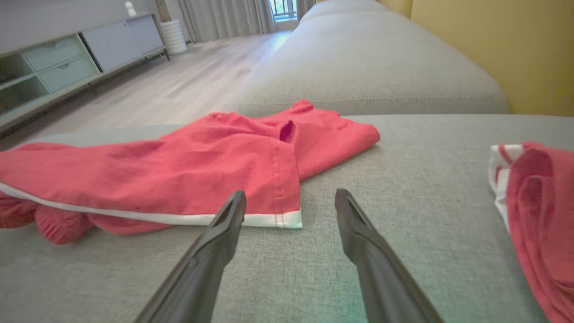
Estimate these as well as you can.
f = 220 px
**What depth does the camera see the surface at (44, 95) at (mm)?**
1469 millimeters

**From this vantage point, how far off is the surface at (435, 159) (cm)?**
19.4 centimeters

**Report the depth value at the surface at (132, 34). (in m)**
2.038 meters

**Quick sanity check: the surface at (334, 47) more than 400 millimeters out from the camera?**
Yes

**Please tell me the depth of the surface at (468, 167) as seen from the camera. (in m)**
0.181 meters

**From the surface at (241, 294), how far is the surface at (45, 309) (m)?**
0.131 meters

